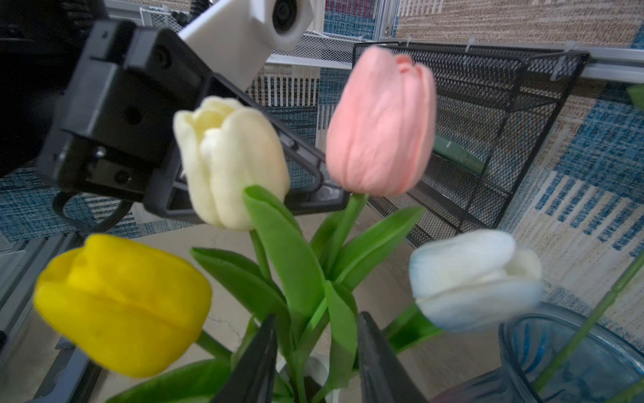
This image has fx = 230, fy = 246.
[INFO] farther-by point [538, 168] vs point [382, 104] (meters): 0.28
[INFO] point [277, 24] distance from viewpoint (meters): 0.13
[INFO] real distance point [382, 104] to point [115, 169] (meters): 0.10
